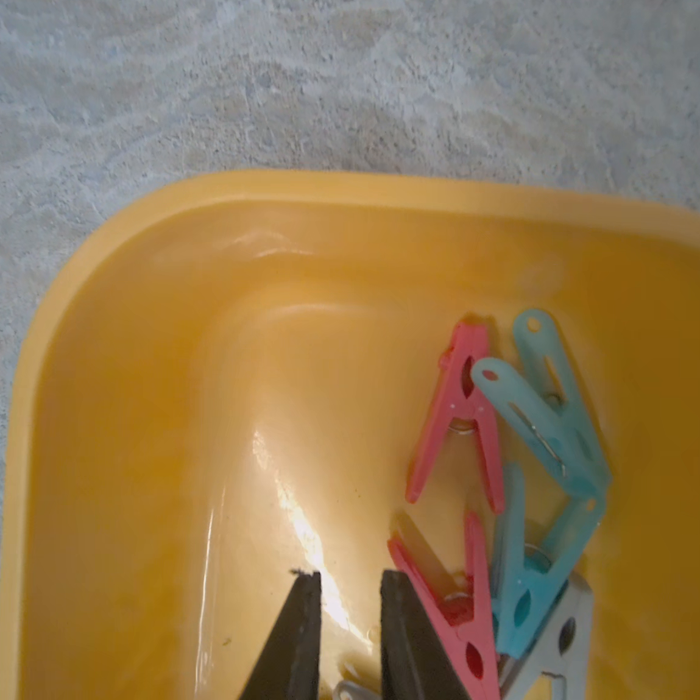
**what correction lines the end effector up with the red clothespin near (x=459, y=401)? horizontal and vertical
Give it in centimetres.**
right: 3.3, then up: 1.9

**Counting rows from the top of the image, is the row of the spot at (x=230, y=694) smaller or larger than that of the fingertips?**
larger

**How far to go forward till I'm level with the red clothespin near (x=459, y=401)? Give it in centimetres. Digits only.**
4.5

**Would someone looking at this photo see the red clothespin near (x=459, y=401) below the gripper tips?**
no

